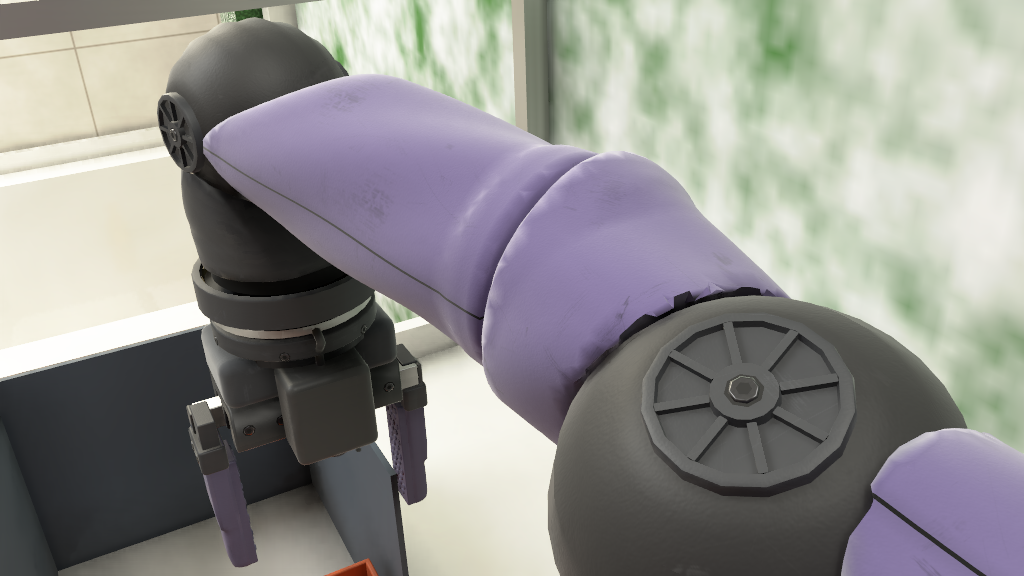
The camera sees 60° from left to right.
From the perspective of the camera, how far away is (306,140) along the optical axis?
0.251 metres

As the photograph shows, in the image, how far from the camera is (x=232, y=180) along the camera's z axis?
0.927 ft

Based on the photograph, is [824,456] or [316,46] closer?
[824,456]

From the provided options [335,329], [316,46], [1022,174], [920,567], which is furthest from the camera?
[1022,174]

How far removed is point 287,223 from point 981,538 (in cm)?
20.6

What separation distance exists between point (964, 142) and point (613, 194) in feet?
0.887

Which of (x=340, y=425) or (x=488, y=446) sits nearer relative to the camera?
(x=340, y=425)

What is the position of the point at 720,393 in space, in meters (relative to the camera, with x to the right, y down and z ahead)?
(0.035, 0.017, 0.148)

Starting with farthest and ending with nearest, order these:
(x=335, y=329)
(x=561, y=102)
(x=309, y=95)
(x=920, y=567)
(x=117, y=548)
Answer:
(x=561, y=102), (x=117, y=548), (x=335, y=329), (x=309, y=95), (x=920, y=567)

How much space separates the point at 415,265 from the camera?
0.224 metres

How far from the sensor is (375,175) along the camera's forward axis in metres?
0.234

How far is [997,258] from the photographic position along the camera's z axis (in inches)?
15.66

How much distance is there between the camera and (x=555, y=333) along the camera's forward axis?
0.606 ft

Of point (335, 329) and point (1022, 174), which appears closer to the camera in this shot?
point (335, 329)

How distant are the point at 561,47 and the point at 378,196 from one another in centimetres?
48.2

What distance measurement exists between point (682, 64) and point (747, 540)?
46.2cm

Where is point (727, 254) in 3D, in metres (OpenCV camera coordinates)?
(0.046, -0.007, 0.192)

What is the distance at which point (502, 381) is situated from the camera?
205 mm

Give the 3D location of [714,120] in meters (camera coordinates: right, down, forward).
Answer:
(0.123, -0.102, 0.545)

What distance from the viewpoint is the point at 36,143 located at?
189.9 centimetres

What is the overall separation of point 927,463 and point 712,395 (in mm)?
34

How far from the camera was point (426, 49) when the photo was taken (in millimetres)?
917

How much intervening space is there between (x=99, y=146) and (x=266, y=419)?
1.821 m
